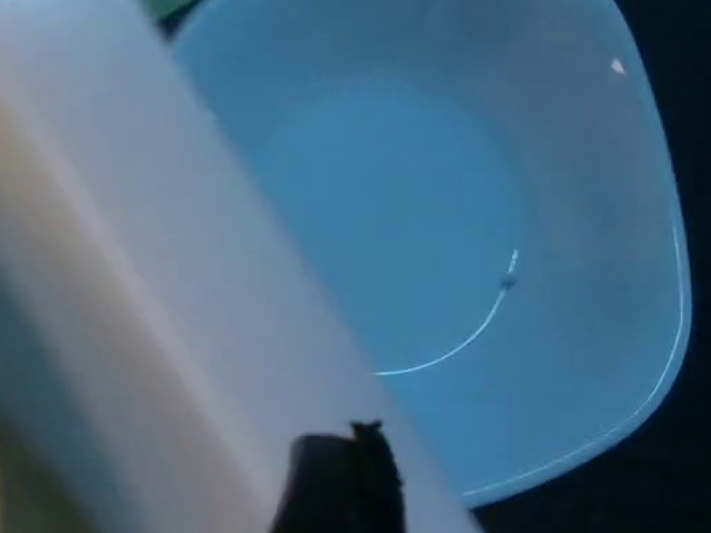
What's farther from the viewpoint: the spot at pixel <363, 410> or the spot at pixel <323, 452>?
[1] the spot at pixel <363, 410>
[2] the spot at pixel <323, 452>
[1] the spot at pixel <363, 410>
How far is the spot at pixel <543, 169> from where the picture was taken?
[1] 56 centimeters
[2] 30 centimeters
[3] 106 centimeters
[2] 30 centimeters
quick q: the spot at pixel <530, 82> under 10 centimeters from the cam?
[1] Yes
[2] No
[2] No
